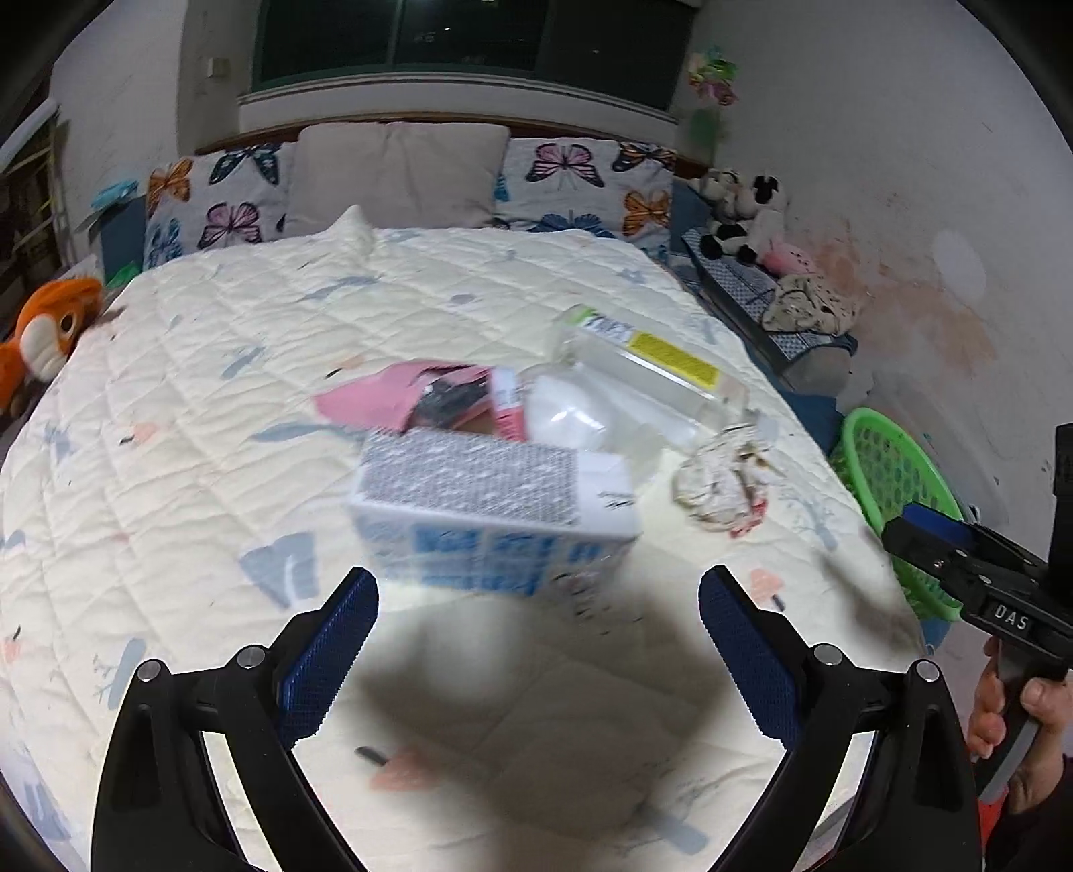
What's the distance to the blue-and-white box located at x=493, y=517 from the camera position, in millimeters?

about 139 mm

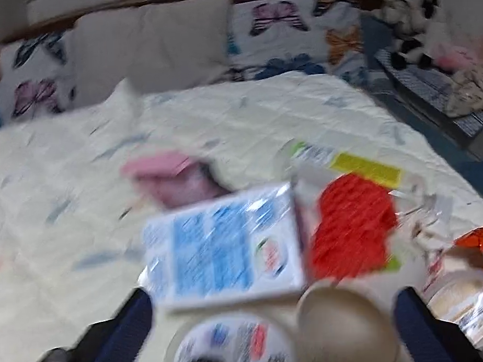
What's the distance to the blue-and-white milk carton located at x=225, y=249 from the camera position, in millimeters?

about 188 mm

